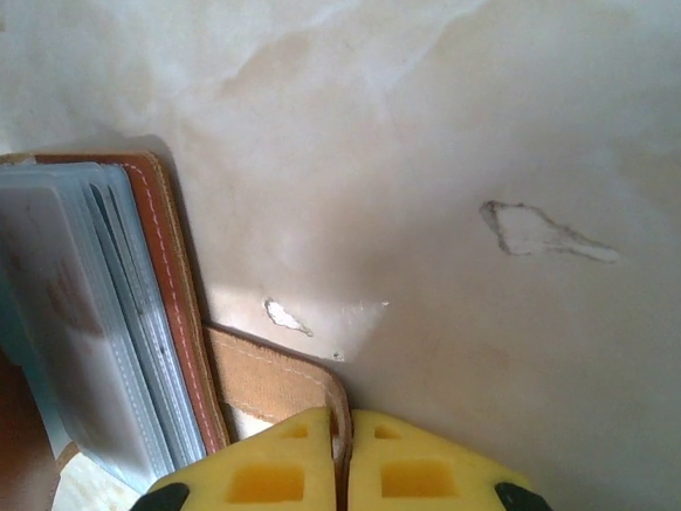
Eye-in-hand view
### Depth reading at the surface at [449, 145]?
6.1 cm

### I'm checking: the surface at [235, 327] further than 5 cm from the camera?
Yes

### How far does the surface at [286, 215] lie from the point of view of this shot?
8.3 cm

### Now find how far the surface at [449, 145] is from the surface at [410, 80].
1.0 cm

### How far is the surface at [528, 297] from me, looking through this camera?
6.2 cm

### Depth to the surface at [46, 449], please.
13.0 cm

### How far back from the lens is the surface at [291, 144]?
7.6 cm

